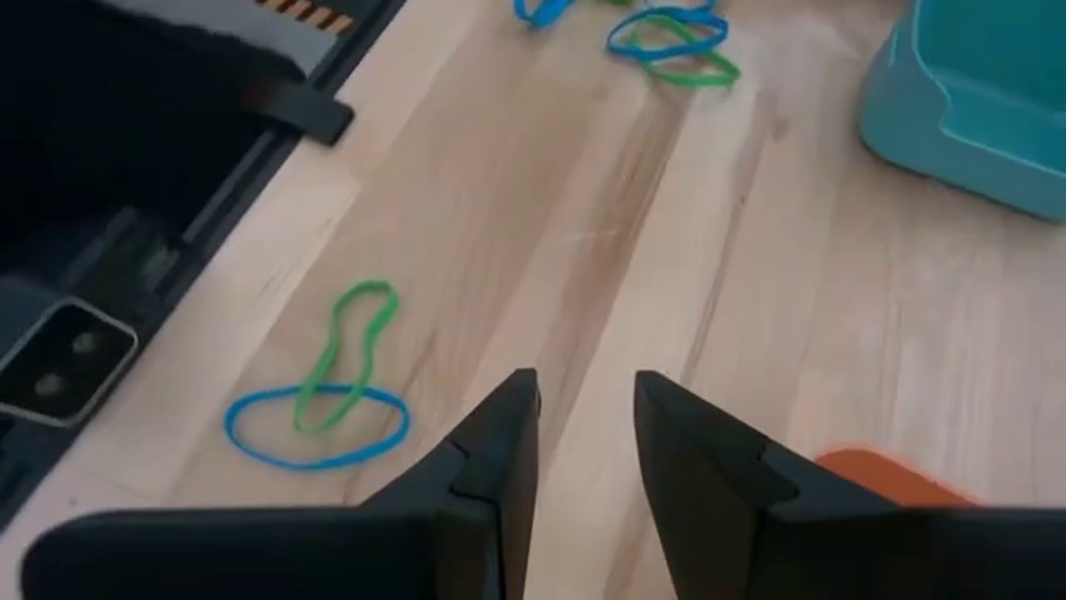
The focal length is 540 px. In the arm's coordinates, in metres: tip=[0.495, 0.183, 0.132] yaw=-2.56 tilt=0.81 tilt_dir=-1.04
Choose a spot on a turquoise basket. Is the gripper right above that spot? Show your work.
Turquoise basket: pixel (963, 102)
Going straight down, the gripper lands at: (543, 483)
Gap right in the picture ≈ 0.261 m
Gap up in the picture ≈ 0.224 m
Picture right, in the arm's axes = (cos(yaw), sin(yaw)) = (cos(-2.56), sin(-2.56)) = (-0.836, -0.549)
Picture up, in the arm's axes = (-sin(yaw), cos(yaw)) = (0.549, -0.836)
Move = gap right × picture right + gap up × picture up = 0.261 × (-0.836, -0.549) + 0.224 × (0.549, -0.836) = (-0.095, -0.331) m
Target = tip + move = (0.495, 0.183) + (-0.095, -0.331) = (0.400, -0.148) m
Length of the move = √((-0.095)² + (-0.331)²) = 0.344 m
Lined up (within 0.02 m)? 0.344 ≥ 0.02, so no
